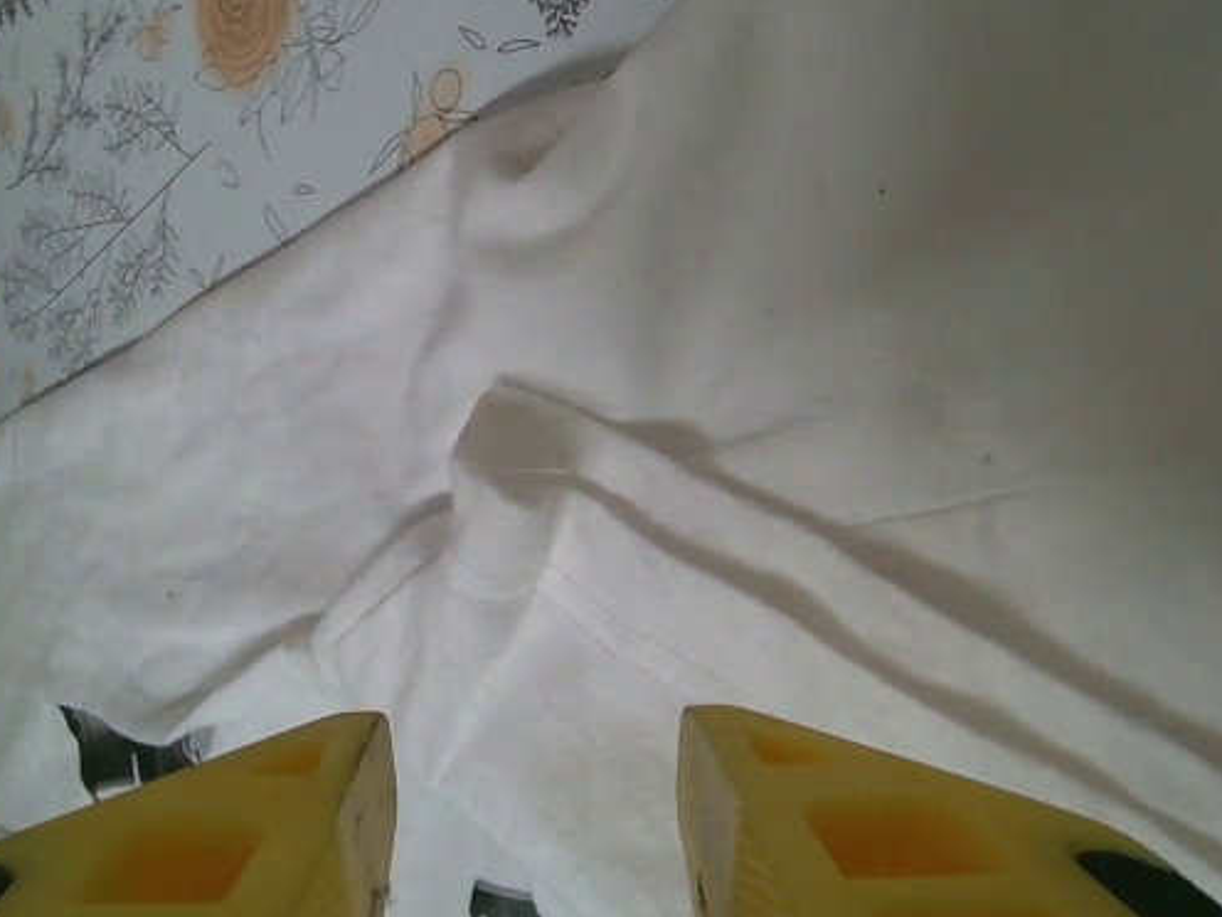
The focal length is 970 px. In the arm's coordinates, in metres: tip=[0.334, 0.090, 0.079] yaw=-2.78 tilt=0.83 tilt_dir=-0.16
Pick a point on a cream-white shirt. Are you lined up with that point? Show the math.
Cream-white shirt: pixel (838, 289)
Spot straight below the gripper: (838, 603)
Gap right in the picture ≈ 0.000 m
Gap up in the picture ≈ 0.046 m
Picture right, in the arm's axes = (cos(yaw), sin(yaw)) = (cos(-2.78), sin(-2.78)) = (-0.935, -0.354)
Picture up, in the arm's axes = (-sin(yaw), cos(yaw)) = (0.354, -0.935)
Move = gap right × picture right + gap up × picture up = 0.000 × (-0.935, -0.354) + 0.046 × (0.354, -0.935) = (0.016, -0.043) m
Goal = tip + move = (0.334, 0.090) + (0.016, -0.043) = (0.350, 0.047) m
Length of the move = √(0.016² + (-0.043)²) = 0.046 m
Lined up (within 0.02 m)? 0.046 ≥ 0.02, so no
